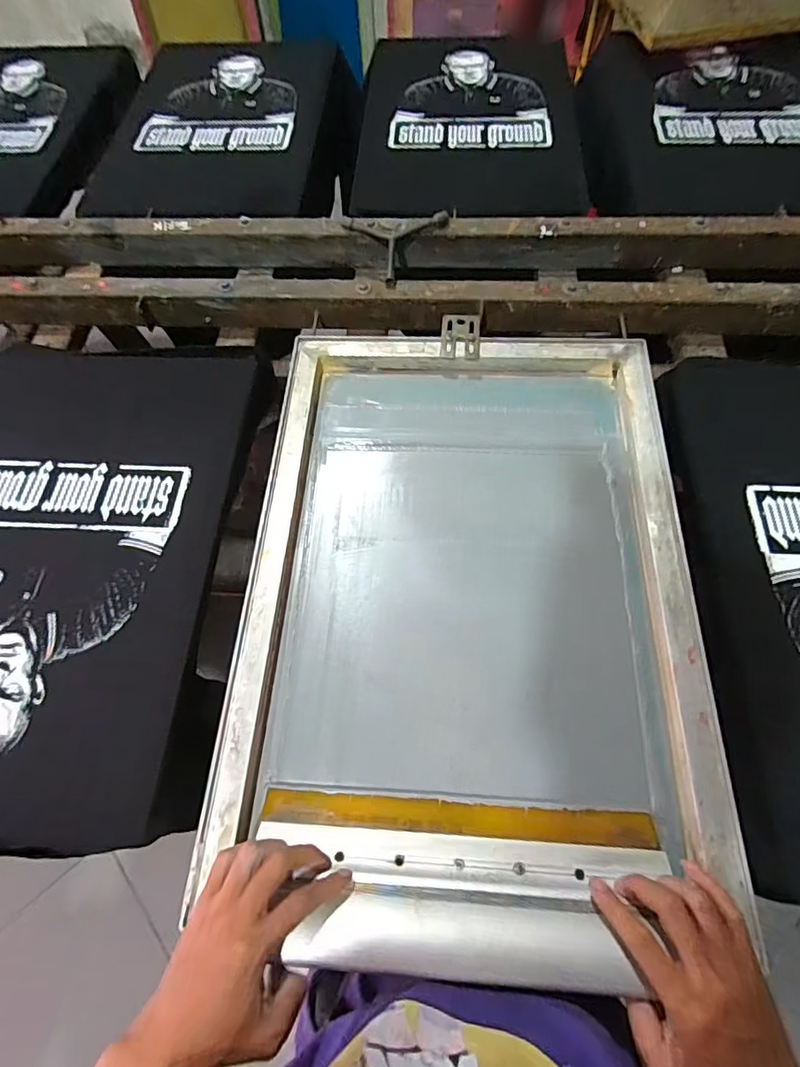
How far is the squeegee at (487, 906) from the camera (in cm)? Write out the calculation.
Endpoints: (257, 835), (668, 868)
Real span: about 34.5 cm
Apparent span = sqrt((668 - 257)^2 + (868 - 835)^2) = 412 px
Focal length: about 520 px
Depth = focal length * real span / apparent span = 520 * 34.5 / 412 = 43.5 cm
